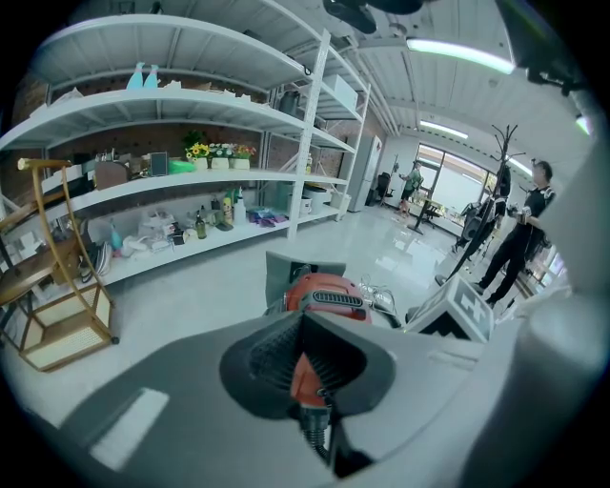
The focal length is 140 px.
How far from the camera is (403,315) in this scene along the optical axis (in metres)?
0.754

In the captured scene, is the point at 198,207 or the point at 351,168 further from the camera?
the point at 351,168

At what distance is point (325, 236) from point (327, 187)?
4.739 ft

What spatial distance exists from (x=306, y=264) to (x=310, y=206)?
3.662ft

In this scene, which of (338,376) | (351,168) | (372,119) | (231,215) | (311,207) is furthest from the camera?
(372,119)

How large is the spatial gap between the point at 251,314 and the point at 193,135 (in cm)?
116.8

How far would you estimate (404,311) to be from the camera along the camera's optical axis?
31.01 inches

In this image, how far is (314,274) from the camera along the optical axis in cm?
35.2

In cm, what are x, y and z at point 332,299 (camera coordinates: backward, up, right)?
(-25.5, -9.8, 5.3)

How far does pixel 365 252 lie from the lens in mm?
1406

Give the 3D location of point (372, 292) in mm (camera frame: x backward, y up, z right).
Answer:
(-911, -312, 473)

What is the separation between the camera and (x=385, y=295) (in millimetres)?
895

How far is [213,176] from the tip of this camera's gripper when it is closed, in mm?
842

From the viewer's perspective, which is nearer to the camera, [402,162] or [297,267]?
[297,267]

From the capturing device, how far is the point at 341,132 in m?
2.122

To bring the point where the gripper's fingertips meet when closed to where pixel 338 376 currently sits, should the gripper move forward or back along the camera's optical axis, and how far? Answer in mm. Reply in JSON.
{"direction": "back", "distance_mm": 42}

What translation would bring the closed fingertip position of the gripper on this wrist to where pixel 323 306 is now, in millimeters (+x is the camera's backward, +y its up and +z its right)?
(-137, -54, 28)

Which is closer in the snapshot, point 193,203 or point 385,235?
point 193,203

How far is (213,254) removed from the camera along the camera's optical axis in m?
0.966

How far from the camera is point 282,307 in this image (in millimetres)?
293

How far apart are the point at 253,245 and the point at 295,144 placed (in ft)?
4.636

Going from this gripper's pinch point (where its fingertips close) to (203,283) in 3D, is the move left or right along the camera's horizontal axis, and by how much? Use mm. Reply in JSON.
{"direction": "left", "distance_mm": 592}

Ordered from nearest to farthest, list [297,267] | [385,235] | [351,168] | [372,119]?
[297,267], [351,168], [385,235], [372,119]

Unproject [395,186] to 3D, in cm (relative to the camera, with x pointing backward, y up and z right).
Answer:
(-428.2, 210.3, 317.4)

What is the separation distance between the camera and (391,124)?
2934 mm

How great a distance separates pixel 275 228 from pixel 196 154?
77.4 centimetres

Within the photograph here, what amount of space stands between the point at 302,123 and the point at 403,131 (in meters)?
5.181
